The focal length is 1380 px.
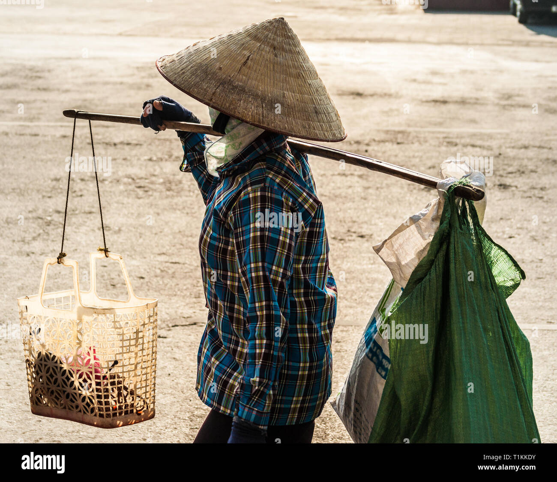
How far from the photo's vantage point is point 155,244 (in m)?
11.5

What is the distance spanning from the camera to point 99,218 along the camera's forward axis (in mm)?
12086

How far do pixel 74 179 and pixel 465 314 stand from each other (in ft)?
34.3

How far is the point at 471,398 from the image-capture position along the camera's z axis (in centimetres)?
418

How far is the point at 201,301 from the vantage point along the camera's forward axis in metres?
9.70

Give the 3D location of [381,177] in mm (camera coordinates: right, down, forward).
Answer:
(1127, -694, 15109)

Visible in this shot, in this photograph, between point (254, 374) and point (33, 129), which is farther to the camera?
point (33, 129)

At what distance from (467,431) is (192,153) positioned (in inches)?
74.2

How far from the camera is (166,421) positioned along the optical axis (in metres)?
7.08

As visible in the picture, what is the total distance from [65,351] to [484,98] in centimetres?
1886

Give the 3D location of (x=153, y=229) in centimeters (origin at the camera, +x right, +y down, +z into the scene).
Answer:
(-110, -10, 1212)

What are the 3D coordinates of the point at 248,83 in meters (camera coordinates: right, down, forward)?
(-0.09, -0.50, 4.34)

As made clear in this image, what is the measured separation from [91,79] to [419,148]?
29.4 feet

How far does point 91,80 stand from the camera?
24.4 meters

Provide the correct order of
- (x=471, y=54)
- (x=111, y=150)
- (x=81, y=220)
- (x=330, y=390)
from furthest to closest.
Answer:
(x=471, y=54), (x=111, y=150), (x=81, y=220), (x=330, y=390)

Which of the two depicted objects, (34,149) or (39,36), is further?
(39,36)

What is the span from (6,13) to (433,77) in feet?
67.2

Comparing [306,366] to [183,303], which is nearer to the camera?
[306,366]

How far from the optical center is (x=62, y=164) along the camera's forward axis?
1546cm

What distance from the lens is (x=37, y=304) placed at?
516 centimetres

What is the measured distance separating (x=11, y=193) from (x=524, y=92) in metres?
13.0

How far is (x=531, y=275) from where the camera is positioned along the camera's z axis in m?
10.8

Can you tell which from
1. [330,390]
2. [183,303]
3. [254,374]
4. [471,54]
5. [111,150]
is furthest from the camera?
[471,54]
